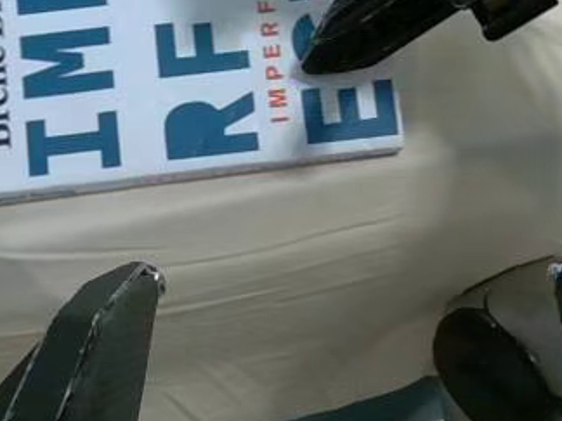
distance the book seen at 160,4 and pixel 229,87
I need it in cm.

5 centimeters

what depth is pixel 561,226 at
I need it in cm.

35 centimeters

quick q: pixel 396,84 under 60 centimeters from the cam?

yes

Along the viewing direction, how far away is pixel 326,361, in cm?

41 centimeters

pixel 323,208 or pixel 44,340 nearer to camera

pixel 44,340

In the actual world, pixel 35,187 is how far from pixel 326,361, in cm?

19 centimeters

